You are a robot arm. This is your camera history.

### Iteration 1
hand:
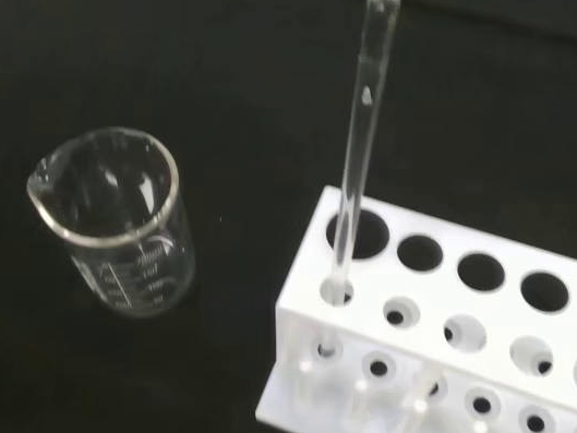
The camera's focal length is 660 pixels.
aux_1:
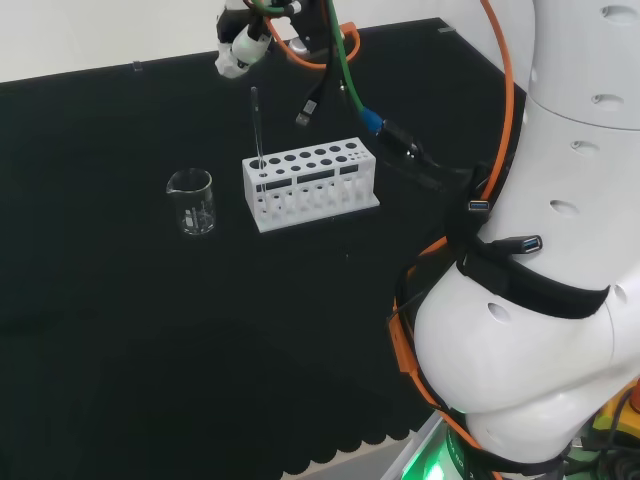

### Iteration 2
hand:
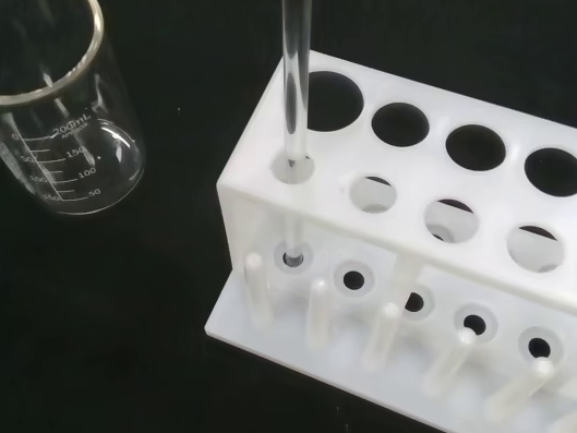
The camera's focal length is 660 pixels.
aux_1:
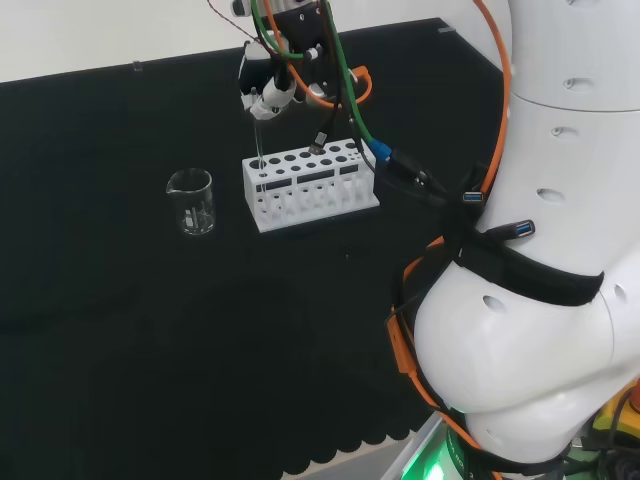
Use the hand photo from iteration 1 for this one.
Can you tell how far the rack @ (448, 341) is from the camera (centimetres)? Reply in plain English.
The estimated depth of the rack @ (448, 341) from the camera is 30.5 centimeters.
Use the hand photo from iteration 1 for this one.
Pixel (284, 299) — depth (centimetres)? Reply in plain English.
From the lens, pixel (284, 299) is about 30.0 centimeters away.
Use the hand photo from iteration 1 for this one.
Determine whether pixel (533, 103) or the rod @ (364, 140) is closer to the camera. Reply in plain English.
The nearer to the camera, of pixel (533, 103) and the rod @ (364, 140), is the rod @ (364, 140).
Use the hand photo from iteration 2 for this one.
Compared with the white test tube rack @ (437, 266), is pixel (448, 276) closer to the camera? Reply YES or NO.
NO
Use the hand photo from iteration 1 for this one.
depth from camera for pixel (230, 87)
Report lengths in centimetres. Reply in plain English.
The camera's distance to pixel (230, 87) comes out to 47.9 centimeters.
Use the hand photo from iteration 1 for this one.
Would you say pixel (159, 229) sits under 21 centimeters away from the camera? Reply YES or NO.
NO
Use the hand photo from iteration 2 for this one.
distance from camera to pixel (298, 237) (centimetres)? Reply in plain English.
Along the camera's viewing axis, pixel (298, 237) is 29.5 centimeters out.
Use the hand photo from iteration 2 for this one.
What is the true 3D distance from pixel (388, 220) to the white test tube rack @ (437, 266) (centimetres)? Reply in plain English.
The 3D distance between pixel (388, 220) and the white test tube rack @ (437, 266) comes to 2.3 centimeters.
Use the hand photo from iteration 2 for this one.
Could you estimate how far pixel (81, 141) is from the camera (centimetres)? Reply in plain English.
The distance from the camera to pixel (81, 141) is 28.1 centimeters.
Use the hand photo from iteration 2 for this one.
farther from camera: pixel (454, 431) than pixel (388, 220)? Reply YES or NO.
YES
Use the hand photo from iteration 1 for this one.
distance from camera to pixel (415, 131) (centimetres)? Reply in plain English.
From the lens, pixel (415, 131) is about 46.0 centimeters away.
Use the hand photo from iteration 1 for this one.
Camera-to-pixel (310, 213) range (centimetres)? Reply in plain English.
The z-distance from the camera to pixel (310, 213) is 42.6 centimeters.
